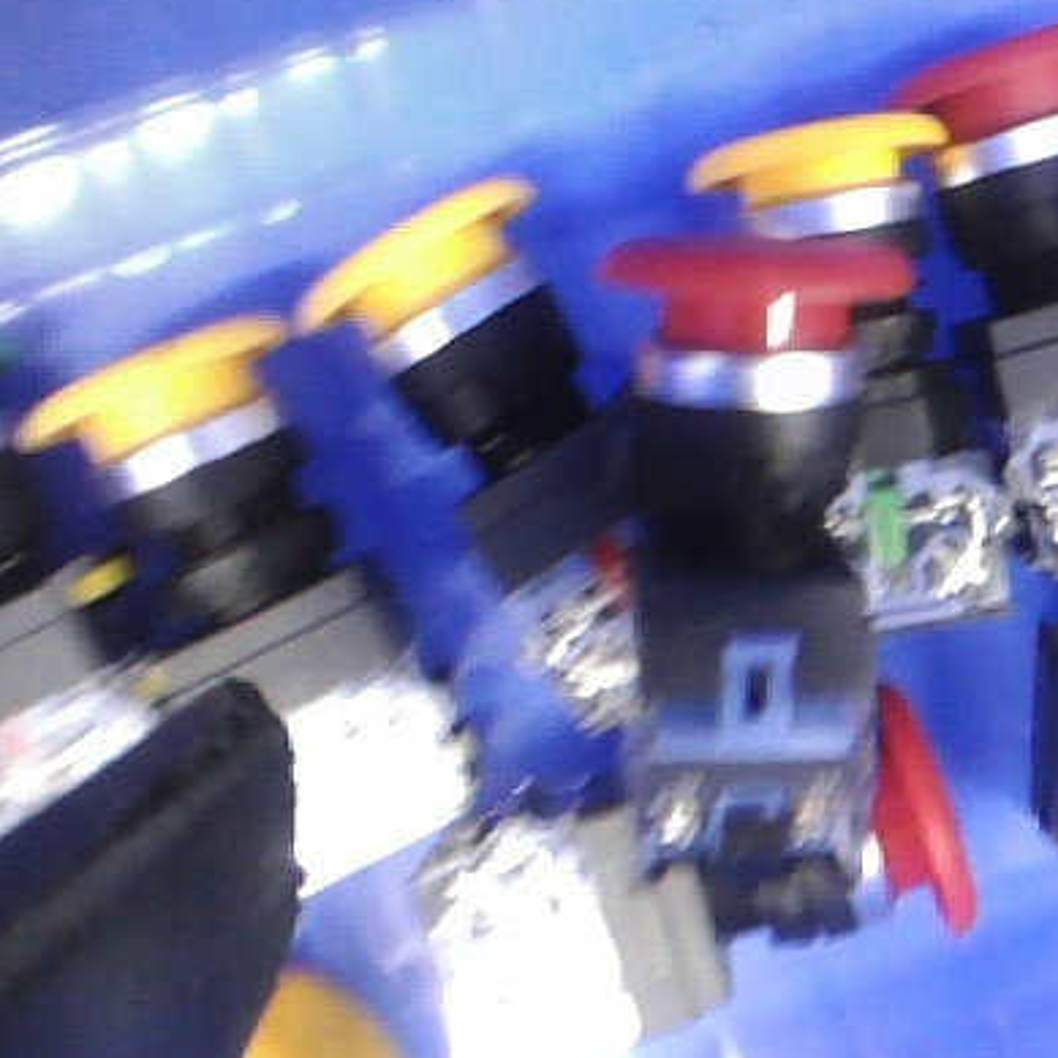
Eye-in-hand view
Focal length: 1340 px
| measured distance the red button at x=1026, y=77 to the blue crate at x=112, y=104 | 5 inches |
